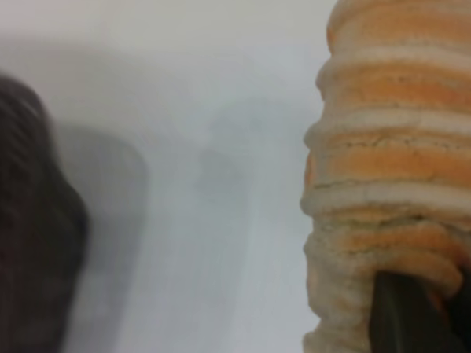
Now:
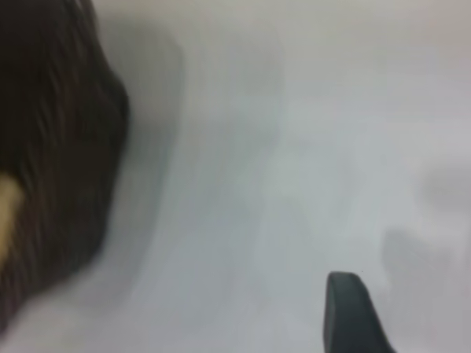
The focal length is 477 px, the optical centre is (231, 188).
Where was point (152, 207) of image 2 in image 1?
[102, 338]
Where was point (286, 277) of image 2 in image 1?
out of view
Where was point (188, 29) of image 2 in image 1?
[152, 154]
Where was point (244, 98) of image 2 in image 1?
[206, 224]
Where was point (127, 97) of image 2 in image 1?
[85, 218]
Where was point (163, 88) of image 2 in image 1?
[124, 210]
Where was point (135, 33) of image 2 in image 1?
[99, 155]
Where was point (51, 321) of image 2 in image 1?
out of view
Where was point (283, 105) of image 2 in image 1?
[246, 233]
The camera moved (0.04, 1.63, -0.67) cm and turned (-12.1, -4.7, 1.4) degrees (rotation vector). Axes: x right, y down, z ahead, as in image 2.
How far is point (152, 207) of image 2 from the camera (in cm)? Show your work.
Same point in image 1: (102, 338)
Lens distortion: small
With the camera's turn undone = (102, 338) rotated by (12.1, 4.7, -1.4) degrees = (150, 233)
Shift in y = 233 - 207 = 26 px
Pixels from centre = 233 - 188 = 45 px
Depth = (focal length * move down - pixels from centre * move ahead) / shift = (477 * 1.63 - 45 * (-0.67)) / 26 = (777.51 - (-30.15)) / 26 = 807.66 / 26 = 31.1 cm
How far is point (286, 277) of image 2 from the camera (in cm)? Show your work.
Same point in image 1: out of view, so can't triangulate
Estimated depth: about 28.3 cm
